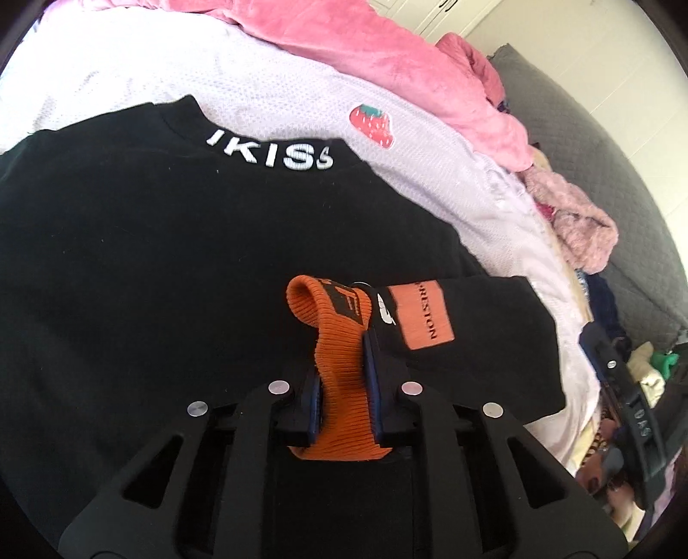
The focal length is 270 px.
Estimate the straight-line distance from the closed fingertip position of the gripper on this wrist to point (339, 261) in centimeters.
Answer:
4.6

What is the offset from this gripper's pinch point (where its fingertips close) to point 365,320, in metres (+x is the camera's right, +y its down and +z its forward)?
(0.010, -0.013, -0.008)

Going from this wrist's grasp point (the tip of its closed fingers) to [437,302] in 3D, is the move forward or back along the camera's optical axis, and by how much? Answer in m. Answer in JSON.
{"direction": "forward", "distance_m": 0.042}

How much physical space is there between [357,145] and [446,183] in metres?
0.127

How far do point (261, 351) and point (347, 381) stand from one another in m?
0.038

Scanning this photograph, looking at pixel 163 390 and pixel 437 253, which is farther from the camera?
pixel 437 253

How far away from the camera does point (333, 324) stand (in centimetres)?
10.1

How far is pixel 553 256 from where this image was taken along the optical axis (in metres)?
0.463

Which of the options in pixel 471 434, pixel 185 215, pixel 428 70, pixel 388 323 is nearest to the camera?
pixel 471 434

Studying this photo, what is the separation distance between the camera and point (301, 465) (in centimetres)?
8.9

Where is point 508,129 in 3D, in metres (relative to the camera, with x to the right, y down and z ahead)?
(0.392, -0.346, 0.473)

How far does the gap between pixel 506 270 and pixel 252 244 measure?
0.295 m

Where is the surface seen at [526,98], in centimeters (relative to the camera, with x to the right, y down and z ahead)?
(113.0, -108.6, 106.9)

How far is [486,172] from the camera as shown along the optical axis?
0.437 metres

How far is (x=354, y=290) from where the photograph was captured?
0.129 meters

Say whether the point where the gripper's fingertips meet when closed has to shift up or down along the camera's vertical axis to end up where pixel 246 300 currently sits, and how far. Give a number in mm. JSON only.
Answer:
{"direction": "up", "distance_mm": 23}

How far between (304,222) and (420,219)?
4.26 inches

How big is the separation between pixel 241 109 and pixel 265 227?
128mm

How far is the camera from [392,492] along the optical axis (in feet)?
0.321

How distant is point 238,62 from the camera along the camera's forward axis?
0.203 m

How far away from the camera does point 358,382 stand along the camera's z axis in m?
0.100

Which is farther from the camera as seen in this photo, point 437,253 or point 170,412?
point 437,253

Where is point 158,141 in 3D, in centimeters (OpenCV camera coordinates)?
(-11.0, -7.9, 11.4)

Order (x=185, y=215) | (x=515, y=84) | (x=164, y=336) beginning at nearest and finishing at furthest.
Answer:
(x=164, y=336) < (x=185, y=215) < (x=515, y=84)

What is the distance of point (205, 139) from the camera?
13.7cm

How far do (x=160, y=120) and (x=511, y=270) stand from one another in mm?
392

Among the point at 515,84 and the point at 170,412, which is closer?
the point at 170,412
